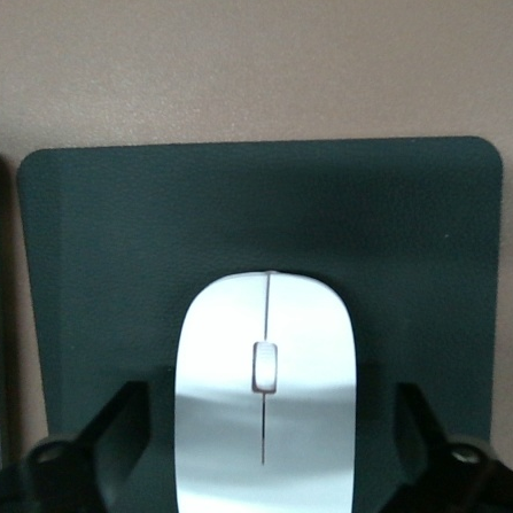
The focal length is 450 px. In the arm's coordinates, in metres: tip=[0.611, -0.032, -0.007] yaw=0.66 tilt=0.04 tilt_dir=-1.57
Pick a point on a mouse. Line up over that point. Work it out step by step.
Mouse: at (265, 394)
Going straight down, the gripper lands at: (271, 410)
Error right in the image: about 0.001 m
Error up in the image: about 0.017 m
Image right, in the arm's axes = (cos(yaw), sin(yaw)) = (cos(0.66), sin(0.66)) = (0.790, 0.613)
Image up, in the arm's axes = (-sin(yaw), cos(yaw)) = (-0.613, 0.790)
Move = error right * image right + error up * image up = 0.001 * (0.790, 0.613) + 0.017 * (-0.613, 0.790) = (-0.010, 0.014) m
Target = tip + move = (0.611, -0.032) + (-0.010, 0.014) = (0.601, -0.018) m
Distance to move = sqrt((-0.010)^2 + 0.014^2) = 0.017 m
Lined up before moving (within 0.02 m)? 0.017 < 0.02, so yes
